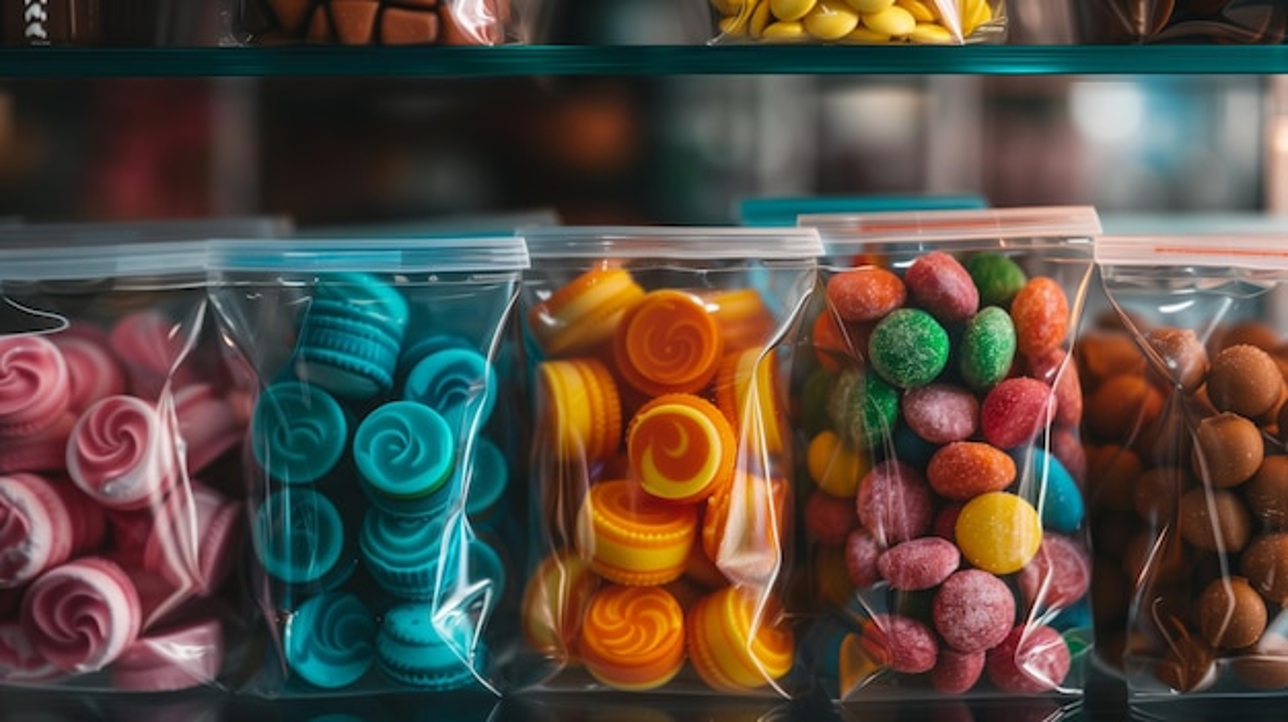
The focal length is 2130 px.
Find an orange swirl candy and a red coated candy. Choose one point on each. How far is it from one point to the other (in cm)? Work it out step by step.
Orange swirl candy: pixel (634, 535), depth ≈ 43.4 cm
Red coated candy: pixel (970, 470), depth ≈ 42.9 cm
Offset across the image ≈ 6.9 cm
Depth offset = 43.4 − 42.9 = 0.5 cm
Straight-line distance = √(offset across the image² + depth offset²) = √(6.9² + 0.5²) = 6.9 cm
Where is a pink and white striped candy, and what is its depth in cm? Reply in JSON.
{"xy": [81, 614], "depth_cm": 43.5}
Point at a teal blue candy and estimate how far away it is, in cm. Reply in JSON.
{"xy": [297, 432], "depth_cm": 44.1}
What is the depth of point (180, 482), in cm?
44.6
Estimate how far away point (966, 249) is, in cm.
44.9
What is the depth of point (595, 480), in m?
0.445
